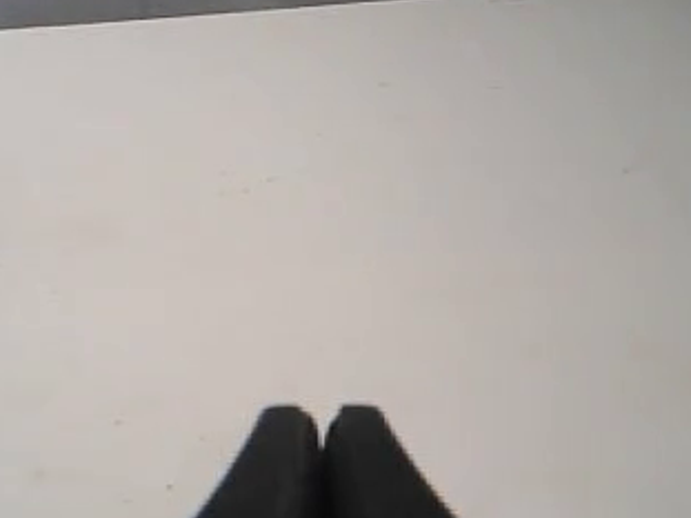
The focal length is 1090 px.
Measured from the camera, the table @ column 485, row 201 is 48.4 centimetres away.
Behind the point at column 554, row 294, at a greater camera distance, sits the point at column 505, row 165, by 7.9 centimetres.
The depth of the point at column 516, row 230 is 46.5 centimetres.
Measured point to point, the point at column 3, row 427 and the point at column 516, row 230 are 22.1 centimetres apart.
